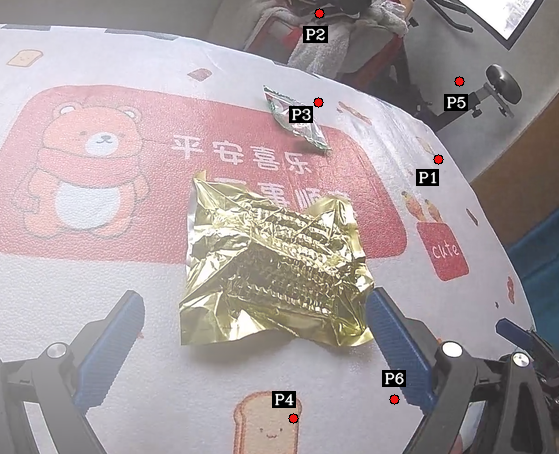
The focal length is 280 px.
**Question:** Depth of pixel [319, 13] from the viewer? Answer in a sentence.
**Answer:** That's 75.4 centimetres.

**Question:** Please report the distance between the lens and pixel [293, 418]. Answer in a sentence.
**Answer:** Pixel [293, 418] sits about 14.0 centimetres away.

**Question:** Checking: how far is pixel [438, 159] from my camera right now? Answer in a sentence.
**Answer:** It's roughly 48.1 centimetres from the lens.

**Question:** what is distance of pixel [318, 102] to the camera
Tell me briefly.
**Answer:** 36.6 centimetres from the camera.

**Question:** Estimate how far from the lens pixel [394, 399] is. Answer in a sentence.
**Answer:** The depth is 17.3 centimetres.

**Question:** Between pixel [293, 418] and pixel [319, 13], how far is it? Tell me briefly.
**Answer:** 103.9 centimetres

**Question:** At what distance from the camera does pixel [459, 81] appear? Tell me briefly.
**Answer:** Roughly 112.3 centimetres from the viewpoint.

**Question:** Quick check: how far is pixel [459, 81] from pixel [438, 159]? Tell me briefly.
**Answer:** Best guess: 110.0 centimetres.

